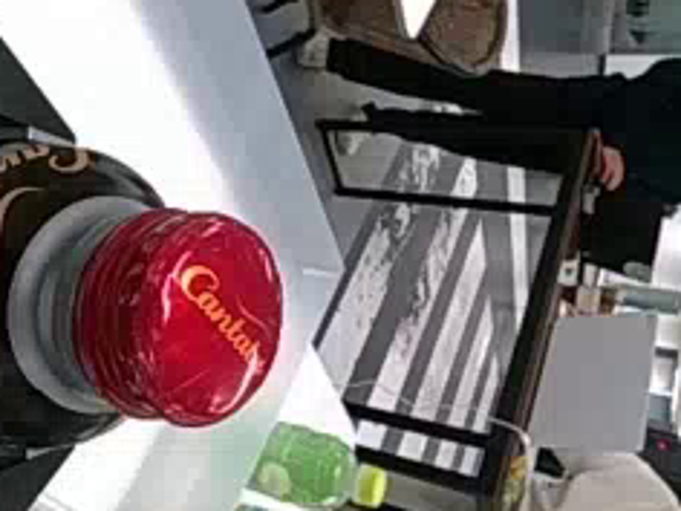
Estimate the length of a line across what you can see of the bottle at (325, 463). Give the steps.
Physical span ≈ 5.6 cm
Opposite edges: (311, 507), (334, 438)
Span in the image = √((334 - 311)² + (507 - 438)²) = 73 px
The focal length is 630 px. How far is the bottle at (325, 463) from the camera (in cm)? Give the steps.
Distance = focal length · physical span / span in the image = 630 · 5.6 / 73 = 48.3 cm
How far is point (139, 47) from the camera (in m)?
0.397
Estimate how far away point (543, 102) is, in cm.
198.1
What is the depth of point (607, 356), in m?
1.402
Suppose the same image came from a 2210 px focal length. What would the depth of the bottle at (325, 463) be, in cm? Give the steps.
Distance = focal length · physical span / span in the image = 2210 · 5.6 / 73 = 169.5 cm
